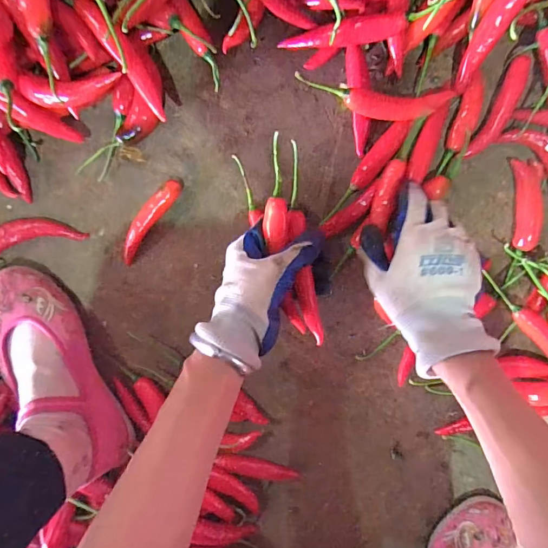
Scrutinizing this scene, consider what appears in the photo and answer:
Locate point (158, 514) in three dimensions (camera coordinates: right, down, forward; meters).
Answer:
(-0.075, 0.157, 0.268)

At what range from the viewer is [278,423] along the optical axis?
1.485ft

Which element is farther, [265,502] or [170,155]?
[265,502]

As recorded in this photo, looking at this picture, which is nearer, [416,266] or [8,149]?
[416,266]

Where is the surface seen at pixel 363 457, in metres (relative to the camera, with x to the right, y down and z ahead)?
(0.102, 0.209, 0.460)

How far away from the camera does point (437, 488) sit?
463mm

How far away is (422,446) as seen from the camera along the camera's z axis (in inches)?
17.88

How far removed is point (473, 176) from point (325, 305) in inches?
8.03

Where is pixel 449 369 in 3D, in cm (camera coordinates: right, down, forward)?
(13.2, 7.1, 30.0)

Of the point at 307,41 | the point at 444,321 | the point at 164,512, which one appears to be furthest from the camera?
the point at 307,41

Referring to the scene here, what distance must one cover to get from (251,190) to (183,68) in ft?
0.45

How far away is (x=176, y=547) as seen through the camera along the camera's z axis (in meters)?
0.28

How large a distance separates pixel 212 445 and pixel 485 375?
212 mm

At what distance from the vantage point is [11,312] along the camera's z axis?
396 millimetres

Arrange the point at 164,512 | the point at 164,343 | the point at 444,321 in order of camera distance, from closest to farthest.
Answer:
the point at 164,512
the point at 444,321
the point at 164,343

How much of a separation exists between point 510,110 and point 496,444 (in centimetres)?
30.6

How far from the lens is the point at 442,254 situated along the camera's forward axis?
0.32m

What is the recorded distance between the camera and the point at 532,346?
431 mm

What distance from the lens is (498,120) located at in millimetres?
387

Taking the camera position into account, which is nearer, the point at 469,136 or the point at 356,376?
the point at 469,136

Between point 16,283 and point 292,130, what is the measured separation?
30.9 centimetres

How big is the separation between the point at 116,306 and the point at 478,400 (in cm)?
35.2

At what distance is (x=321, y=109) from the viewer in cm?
40.1
